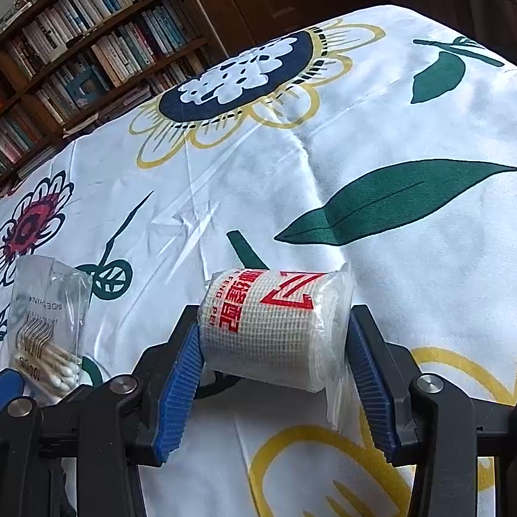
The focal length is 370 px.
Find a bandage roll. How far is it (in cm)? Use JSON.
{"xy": [271, 336], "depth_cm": 9.8}
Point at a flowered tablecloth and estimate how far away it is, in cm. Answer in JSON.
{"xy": [457, 227], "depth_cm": 13.6}
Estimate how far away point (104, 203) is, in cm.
26.2
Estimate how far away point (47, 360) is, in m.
0.157
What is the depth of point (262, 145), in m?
0.225
